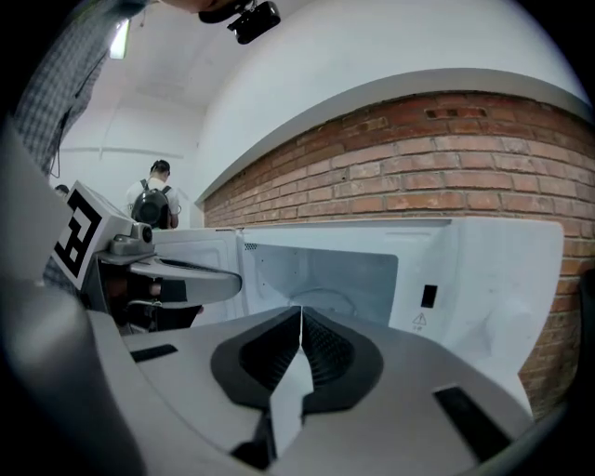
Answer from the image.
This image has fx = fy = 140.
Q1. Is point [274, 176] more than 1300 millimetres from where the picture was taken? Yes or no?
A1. no

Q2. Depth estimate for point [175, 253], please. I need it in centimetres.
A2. Estimated at 20.5 centimetres.

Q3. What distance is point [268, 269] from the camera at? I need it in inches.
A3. About 14.6 inches from the camera.

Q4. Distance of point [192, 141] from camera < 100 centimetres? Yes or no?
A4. no

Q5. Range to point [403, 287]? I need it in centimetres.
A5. Around 10.8 centimetres.

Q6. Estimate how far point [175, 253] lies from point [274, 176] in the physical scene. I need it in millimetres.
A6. I get 660 millimetres.

